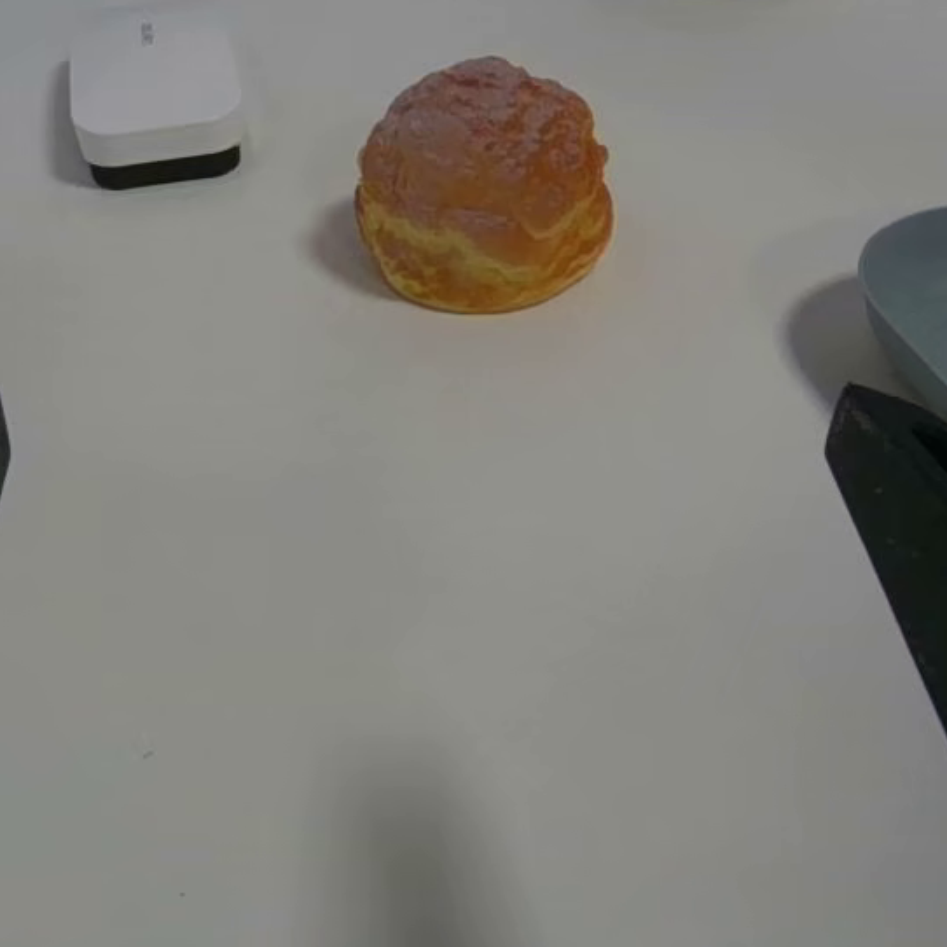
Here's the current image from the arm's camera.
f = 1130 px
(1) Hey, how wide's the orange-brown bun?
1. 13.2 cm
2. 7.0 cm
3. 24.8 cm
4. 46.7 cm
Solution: 2
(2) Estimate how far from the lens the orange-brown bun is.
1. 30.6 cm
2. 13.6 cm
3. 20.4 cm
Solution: 1
